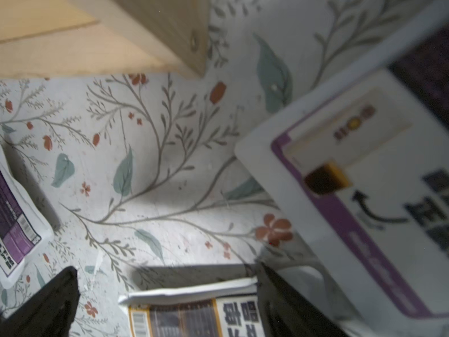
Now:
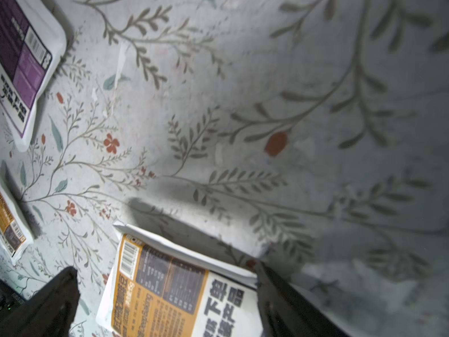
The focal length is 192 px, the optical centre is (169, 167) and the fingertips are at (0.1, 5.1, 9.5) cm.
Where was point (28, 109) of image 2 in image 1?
[15, 263]
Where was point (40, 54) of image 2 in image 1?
[30, 235]
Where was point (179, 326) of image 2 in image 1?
out of view
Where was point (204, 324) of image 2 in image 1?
out of view
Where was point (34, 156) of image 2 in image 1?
[17, 287]
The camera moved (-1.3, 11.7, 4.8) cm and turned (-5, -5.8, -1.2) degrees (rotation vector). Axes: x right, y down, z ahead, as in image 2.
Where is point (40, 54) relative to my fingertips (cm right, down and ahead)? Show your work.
Same point in image 1: (30, 235)
Lens distortion: small, but non-square pixels can throw off triangulation
Estimated depth ≈ 14.2 cm
Right of the camera ≈ -9.5 cm
Down from the camera ≈ -7.8 cm
Offset = (right, down, depth) - fingertips = (-9.5, -7.8, 14.2) - (0.1, 5.1, 9.5) = (-9.6, -12.9, 4.7) cm
Would the fingertips close on that exact spot? no
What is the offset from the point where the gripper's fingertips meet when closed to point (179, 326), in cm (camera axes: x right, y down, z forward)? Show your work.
Same point in image 1: out of view, so can't triangulate
Estimated depth ≈ 11.0 cm
Right of the camera ≈ 0.6 cm
Down from the camera ≈ 8.5 cm
Offset = (right, down, depth) - fingertips = (0.6, 8.5, 11.0) - (0.1, 5.1, 9.5) = (0.5, 3.4, 1.5) cm
Would the fingertips close on that exact spot? no
